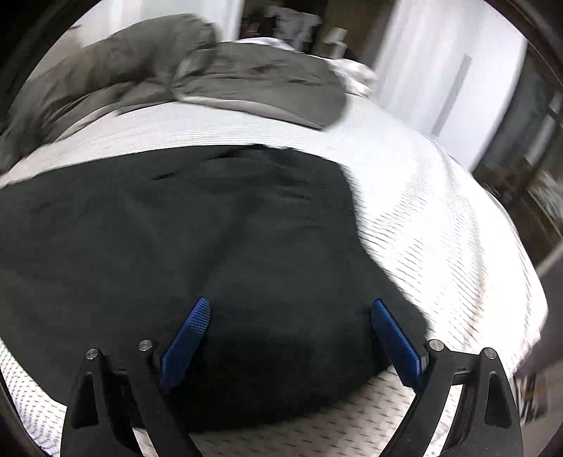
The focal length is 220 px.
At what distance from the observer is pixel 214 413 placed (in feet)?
0.285

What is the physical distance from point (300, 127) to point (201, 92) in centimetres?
32.3

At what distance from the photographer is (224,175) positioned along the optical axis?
223mm

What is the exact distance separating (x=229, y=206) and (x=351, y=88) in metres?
1.208

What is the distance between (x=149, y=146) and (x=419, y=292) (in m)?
0.435

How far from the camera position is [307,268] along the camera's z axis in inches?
6.35

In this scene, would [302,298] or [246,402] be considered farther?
[302,298]

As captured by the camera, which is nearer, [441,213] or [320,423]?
[320,423]

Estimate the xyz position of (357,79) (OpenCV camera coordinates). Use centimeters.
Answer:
(44.5, -107.9, 111.1)

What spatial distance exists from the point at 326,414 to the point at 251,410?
45mm

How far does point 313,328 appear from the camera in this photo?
0.128 meters

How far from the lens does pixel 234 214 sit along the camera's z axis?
185mm

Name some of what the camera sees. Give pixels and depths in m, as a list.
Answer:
- mattress (439, 246): 0.237 m
- pants (175, 246): 0.154 m

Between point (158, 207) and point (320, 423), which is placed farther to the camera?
point (158, 207)

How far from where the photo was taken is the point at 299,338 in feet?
0.403

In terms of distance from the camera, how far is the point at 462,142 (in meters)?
1.449

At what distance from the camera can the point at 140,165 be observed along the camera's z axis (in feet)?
0.722

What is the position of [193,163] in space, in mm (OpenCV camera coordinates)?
(-119, -93, 233)
